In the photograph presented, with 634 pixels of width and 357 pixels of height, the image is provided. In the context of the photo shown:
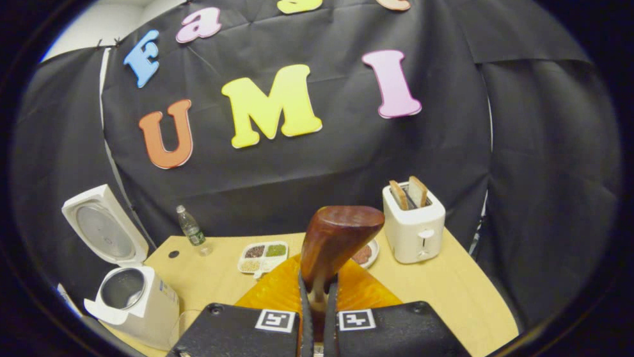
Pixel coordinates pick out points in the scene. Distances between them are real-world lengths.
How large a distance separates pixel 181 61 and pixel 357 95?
2.669 ft

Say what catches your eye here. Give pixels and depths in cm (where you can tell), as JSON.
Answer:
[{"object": "cooker", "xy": [134, 304]}, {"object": "small plate", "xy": [366, 254], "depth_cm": 51.6}, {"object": "white toaster", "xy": [414, 224], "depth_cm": 39.4}, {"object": "dark wooden spoon", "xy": [339, 240], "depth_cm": 7.9}, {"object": "wooden table", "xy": [454, 291], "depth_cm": 30.6}, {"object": "plastic bottle", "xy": [192, 233], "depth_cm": 59.6}]

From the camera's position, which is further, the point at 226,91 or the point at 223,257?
the point at 226,91

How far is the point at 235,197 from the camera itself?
79.6cm

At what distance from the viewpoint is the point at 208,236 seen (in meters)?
0.853

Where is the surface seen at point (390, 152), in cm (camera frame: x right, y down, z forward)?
(27.6, -11.0, 73.1)

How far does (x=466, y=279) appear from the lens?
1.055 feet

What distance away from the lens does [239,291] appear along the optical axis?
1.476 feet

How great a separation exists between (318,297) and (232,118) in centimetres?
78.8

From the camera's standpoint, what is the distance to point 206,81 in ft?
2.263

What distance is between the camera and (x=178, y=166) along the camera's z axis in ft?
2.522

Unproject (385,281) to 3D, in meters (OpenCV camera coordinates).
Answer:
(0.163, 0.277, 0.414)

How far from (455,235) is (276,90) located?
111.8 cm

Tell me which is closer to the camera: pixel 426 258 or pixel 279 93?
pixel 426 258

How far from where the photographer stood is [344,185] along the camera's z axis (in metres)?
0.767

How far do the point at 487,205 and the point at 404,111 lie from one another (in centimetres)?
69.4

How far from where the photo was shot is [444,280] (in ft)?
1.144

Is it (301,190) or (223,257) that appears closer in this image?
(223,257)
